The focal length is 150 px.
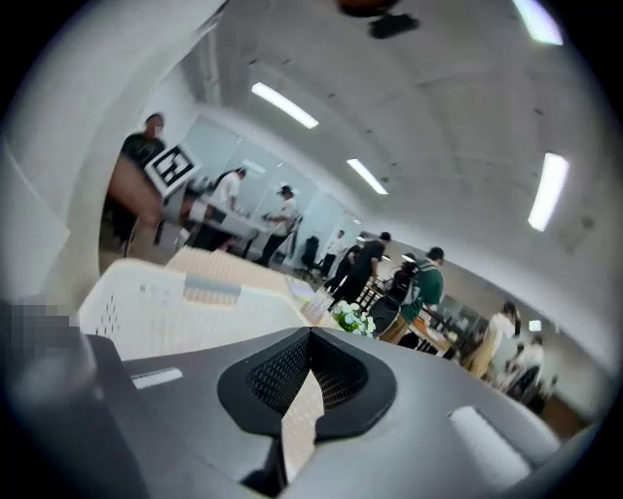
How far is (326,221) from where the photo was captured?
12.918ft

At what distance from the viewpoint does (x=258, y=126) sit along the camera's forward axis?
2.504 meters

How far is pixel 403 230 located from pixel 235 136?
177.44 inches

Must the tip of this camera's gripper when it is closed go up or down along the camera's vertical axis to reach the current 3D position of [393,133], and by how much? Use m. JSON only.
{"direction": "up", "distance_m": 2.239}

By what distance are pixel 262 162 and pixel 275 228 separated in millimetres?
1519

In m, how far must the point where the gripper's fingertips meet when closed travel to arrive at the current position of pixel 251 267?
0.773

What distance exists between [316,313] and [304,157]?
138.73 inches

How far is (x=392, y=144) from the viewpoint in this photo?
2.373 meters

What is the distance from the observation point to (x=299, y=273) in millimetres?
3801

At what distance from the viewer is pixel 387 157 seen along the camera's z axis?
2.802 metres

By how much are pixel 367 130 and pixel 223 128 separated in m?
2.957

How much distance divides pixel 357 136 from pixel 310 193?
1662mm

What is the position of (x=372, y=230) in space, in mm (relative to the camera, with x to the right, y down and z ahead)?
(1815, -622, 4252)

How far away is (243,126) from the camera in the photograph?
2393 millimetres

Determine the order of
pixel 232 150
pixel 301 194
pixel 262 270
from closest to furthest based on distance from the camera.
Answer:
1. pixel 262 270
2. pixel 232 150
3. pixel 301 194

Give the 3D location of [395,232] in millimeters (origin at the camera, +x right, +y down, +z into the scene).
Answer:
(2227, -497, 3615)

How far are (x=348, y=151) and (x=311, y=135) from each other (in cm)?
98.0

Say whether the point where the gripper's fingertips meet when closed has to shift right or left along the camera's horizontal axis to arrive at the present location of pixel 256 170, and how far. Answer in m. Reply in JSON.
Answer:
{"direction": "left", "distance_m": 1.194}

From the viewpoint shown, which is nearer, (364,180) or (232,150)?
(232,150)

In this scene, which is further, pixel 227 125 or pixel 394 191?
pixel 394 191

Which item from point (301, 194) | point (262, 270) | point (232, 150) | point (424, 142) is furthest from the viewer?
point (301, 194)

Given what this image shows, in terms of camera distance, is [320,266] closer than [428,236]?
No

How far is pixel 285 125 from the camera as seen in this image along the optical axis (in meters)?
2.683

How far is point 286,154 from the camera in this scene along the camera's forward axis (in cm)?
294.5

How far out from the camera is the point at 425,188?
9.624ft

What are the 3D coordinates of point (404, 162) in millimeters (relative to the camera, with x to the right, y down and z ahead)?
(2015, -1946, 2628)

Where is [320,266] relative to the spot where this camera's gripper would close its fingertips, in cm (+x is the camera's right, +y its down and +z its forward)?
(23.1, 37.1, 385.4)
